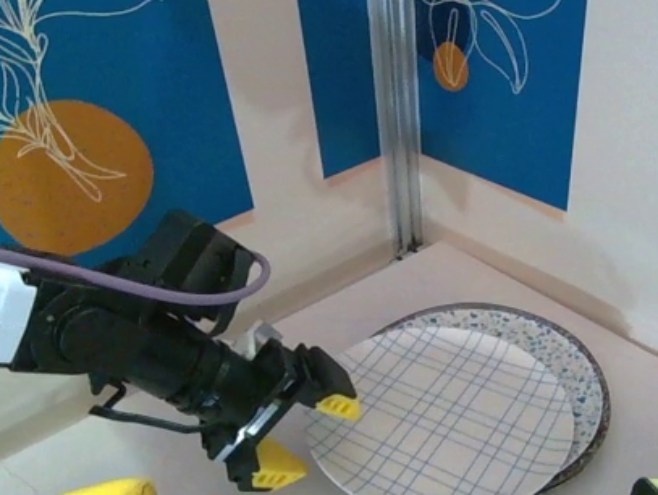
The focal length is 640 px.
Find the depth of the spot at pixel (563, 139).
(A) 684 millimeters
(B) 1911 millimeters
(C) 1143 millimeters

(A) 684 millimeters

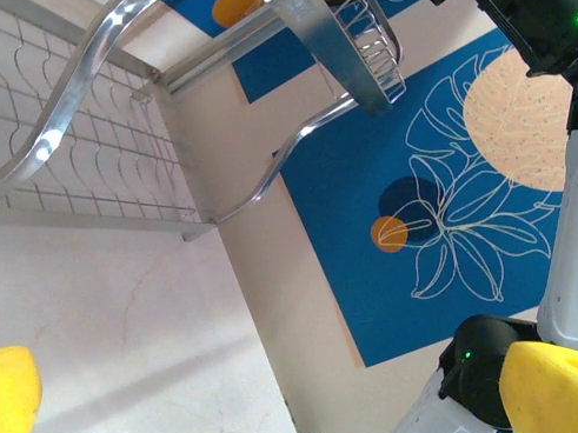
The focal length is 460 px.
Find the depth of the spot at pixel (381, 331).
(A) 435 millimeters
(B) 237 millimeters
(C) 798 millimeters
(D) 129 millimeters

(C) 798 millimeters

